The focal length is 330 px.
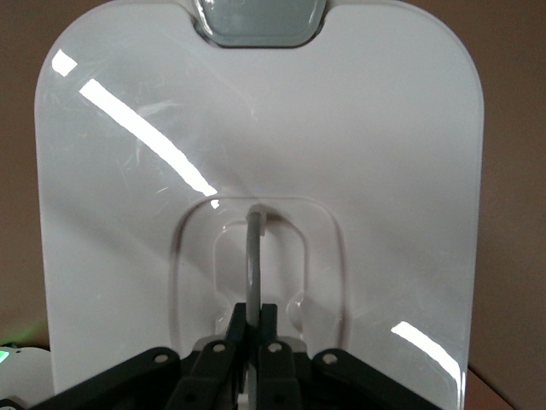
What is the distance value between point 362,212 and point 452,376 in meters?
0.11

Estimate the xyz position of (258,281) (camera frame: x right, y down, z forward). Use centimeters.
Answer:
(-0.8, 3.4, 15.6)

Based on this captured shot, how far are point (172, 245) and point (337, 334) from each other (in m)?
0.10

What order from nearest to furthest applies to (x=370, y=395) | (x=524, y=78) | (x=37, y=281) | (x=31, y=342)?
(x=370, y=395) < (x=524, y=78) < (x=37, y=281) < (x=31, y=342)

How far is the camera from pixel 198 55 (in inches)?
6.32

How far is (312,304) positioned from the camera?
0.18m

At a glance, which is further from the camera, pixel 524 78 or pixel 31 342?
pixel 31 342

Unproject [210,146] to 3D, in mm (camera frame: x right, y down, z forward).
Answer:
(-33, -32, 168)

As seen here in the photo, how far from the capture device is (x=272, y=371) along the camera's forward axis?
0.10m

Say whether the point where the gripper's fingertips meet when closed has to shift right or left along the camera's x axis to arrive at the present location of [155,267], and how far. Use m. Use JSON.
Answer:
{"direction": "left", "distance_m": 0.053}

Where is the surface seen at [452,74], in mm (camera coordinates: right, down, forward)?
(89, -67, 165)

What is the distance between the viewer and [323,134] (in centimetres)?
16.7

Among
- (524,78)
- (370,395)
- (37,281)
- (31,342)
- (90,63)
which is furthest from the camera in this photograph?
(31,342)

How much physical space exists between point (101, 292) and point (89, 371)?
0.05 m

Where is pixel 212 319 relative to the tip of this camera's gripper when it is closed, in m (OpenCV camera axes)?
(-0.024, -0.002, 0.016)

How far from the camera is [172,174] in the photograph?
0.556 feet

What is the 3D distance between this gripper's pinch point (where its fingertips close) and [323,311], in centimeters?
4.0

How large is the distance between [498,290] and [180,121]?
1.551 feet

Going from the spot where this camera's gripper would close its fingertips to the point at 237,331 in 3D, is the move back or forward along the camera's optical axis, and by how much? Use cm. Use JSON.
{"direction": "back", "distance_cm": 3.1}

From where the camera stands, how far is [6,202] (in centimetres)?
47.2

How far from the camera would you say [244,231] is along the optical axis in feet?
0.57

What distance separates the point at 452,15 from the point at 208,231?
1.137 ft

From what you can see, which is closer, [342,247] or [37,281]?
[342,247]

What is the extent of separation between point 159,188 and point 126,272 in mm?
48

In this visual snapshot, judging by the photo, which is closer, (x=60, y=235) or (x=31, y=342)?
(x=60, y=235)

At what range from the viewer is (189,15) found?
0.521ft

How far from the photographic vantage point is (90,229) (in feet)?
0.56
